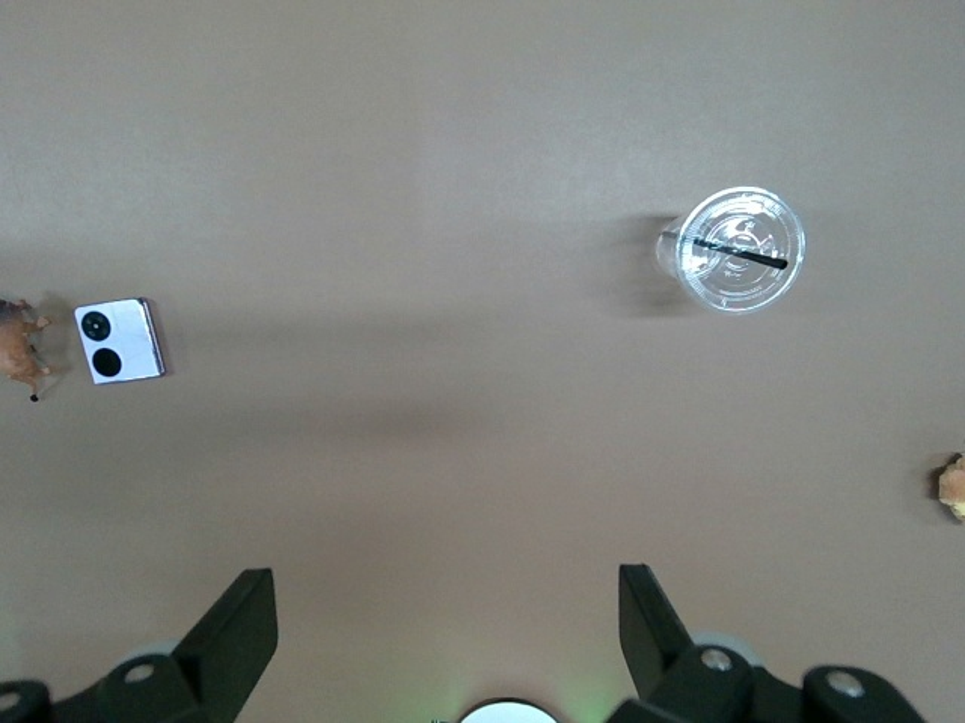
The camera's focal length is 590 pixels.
Give me the signed offset of the lion statue from the camera along each of the axes x right, y up, z backward, in cm.

-49.4, 1.9, -61.3

pos of the phone relative to cam, x right, y up, z backward, in cm

-38.7, 2.3, -61.2

